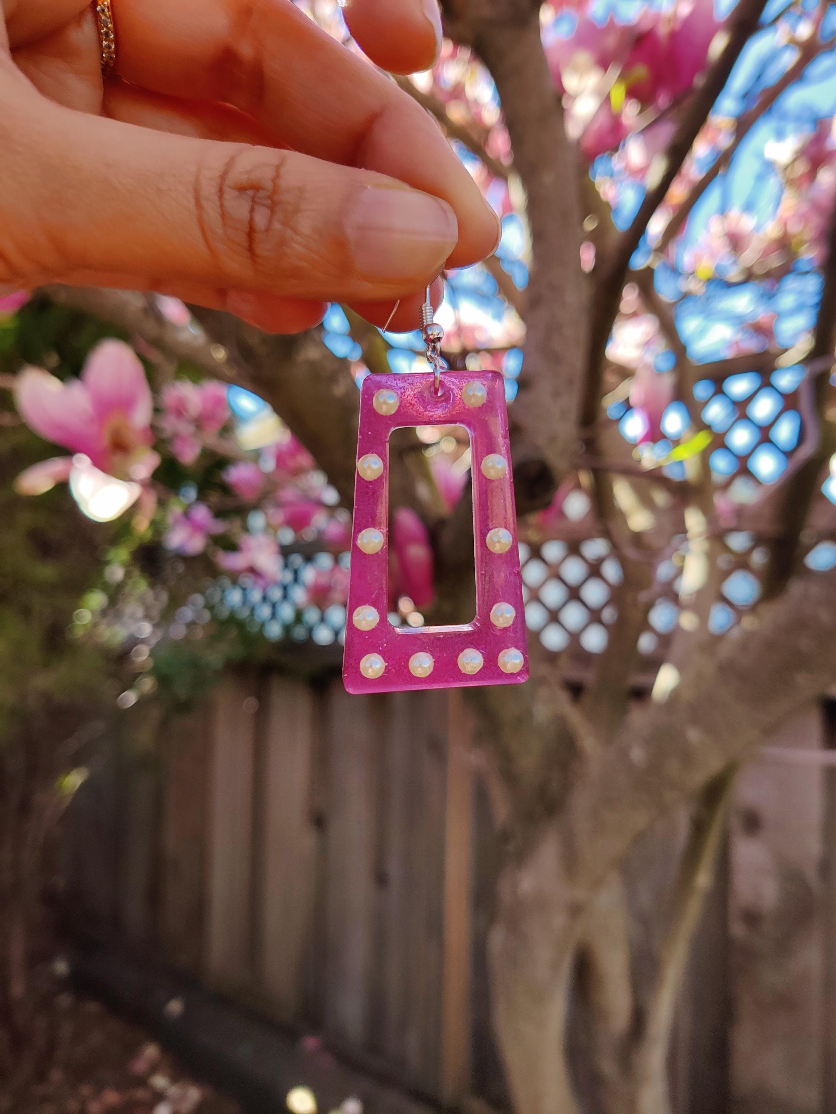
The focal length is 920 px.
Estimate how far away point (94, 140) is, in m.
0.11
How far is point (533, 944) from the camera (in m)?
0.21
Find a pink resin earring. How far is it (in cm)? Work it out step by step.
Location: (493, 538)
Opposite edges: (429, 308), (433, 685)
Apparent span = √((433 − 429)² + (685 − 308)²) = 377 px
Actual span ≈ 6.0 cm
Distance = focal length × actual span ÷ apparent span = 920 × 6.0 ÷ 377 = 14.6 cm
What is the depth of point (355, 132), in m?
0.15
